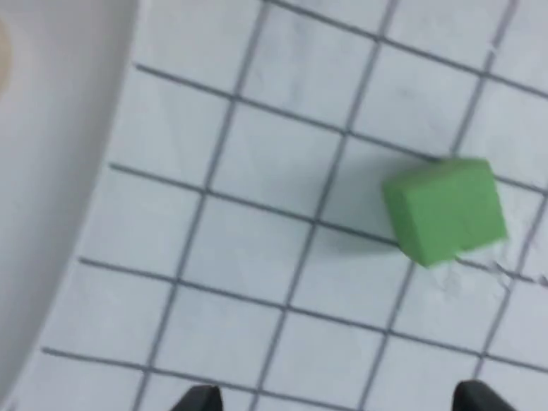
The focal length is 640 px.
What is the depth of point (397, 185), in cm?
25.4
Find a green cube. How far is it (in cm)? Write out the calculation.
Pixel: (443, 202)
Edges: (393, 227), (497, 193)
Size in pixels = sqrt((497 - 393)^2 + (227 - 193)^2) = 109 px
Real size ≈ 4.4 cm
Distance = focal length * real size / size in pixels = 640 * 4.4 / 109 = 25.8 cm
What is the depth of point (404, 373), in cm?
29.6
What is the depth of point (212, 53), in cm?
25.6
